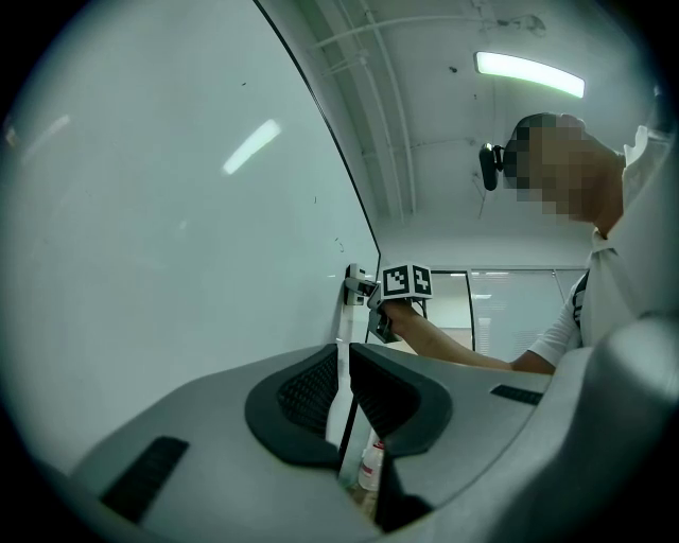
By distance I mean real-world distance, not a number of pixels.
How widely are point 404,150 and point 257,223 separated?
7.557ft

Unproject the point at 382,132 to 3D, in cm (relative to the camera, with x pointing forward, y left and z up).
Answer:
(140.8, -46.4, 151.8)

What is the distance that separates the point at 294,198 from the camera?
0.253m

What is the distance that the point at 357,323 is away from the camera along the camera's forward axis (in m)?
0.481

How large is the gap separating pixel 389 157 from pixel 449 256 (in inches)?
56.77

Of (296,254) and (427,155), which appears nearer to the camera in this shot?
(296,254)

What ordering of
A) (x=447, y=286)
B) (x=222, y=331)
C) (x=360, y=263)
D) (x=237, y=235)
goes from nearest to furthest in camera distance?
1. (x=222, y=331)
2. (x=237, y=235)
3. (x=360, y=263)
4. (x=447, y=286)

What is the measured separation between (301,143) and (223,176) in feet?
0.636

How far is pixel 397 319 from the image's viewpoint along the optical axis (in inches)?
11.48

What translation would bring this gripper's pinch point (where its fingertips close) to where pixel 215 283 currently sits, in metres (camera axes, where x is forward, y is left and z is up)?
(0.033, 0.138, 0.039)

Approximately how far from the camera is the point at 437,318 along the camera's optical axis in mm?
1585

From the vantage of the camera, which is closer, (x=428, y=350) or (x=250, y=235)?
(x=250, y=235)

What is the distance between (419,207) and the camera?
242.3 centimetres

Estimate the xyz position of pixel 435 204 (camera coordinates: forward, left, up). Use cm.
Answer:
(227.8, -155.0, 107.4)

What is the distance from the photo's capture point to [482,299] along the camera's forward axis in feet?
4.715

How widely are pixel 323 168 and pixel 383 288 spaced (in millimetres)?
299

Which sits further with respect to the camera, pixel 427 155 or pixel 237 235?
pixel 427 155

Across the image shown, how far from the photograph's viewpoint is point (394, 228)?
240.8 centimetres

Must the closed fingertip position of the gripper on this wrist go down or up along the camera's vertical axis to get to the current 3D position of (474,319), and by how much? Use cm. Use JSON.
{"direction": "down", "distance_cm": 46.6}

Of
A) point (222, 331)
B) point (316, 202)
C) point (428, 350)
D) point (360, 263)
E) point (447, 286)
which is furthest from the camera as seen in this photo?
point (447, 286)

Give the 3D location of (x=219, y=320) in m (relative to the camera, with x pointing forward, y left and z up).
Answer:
(0.143, 0.129, -0.054)

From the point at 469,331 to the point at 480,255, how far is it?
3.400 ft

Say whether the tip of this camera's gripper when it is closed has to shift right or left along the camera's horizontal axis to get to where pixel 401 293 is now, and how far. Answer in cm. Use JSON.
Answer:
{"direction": "right", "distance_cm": 9.8}

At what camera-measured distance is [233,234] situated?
162 mm

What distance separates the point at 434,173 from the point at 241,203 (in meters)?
2.584

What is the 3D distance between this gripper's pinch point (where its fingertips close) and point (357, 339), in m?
0.404

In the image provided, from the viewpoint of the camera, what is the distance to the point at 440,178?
1908 millimetres
